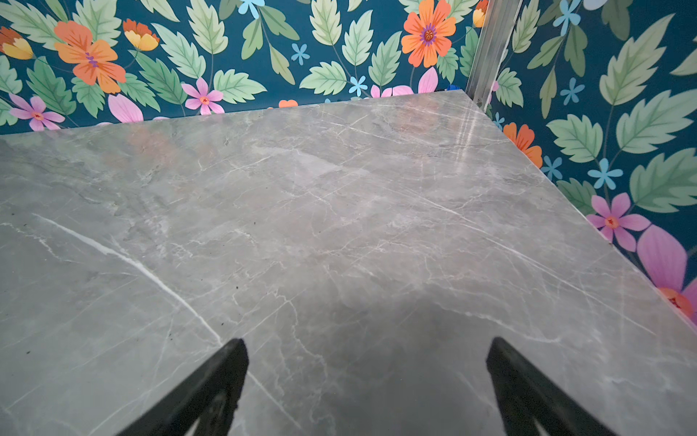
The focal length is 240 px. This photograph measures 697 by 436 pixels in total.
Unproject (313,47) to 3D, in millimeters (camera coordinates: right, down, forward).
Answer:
(-80, -235, 376)

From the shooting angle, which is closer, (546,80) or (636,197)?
(636,197)

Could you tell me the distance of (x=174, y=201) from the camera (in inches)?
10.12

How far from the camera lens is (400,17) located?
369 mm

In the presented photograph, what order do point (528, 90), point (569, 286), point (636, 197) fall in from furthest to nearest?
point (528, 90) > point (636, 197) > point (569, 286)

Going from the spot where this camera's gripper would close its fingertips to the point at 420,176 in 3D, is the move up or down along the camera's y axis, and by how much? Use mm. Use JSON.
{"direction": "up", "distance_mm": 86}

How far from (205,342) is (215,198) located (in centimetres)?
14.2

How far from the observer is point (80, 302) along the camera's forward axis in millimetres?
188

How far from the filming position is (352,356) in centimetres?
16.1

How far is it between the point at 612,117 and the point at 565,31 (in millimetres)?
122

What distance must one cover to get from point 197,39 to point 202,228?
28.2 cm

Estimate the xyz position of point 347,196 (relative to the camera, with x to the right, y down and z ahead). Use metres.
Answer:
(-0.018, -0.013, 0.259)

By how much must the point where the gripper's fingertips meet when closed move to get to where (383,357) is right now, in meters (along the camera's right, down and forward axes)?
(0.013, 0.041, 0.067)

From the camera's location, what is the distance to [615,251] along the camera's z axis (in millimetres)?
211

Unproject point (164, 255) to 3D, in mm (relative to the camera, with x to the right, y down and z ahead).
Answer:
(-177, 38, 214)

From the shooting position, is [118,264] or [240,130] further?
[240,130]

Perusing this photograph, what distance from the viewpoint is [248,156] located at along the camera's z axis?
308 millimetres

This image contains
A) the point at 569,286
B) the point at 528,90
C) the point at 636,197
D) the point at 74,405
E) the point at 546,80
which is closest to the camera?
the point at 74,405

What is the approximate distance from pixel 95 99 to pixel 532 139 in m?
0.67

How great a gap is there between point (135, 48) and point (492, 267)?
1.702 ft

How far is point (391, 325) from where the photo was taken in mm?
174

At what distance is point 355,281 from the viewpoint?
196 mm

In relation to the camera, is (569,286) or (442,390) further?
(569,286)

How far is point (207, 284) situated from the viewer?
19.6 cm

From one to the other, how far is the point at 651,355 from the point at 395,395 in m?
0.17

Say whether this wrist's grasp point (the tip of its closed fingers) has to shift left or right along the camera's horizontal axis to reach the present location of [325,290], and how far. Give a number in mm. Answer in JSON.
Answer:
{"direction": "left", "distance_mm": 30}

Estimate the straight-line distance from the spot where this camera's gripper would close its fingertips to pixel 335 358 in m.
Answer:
0.08
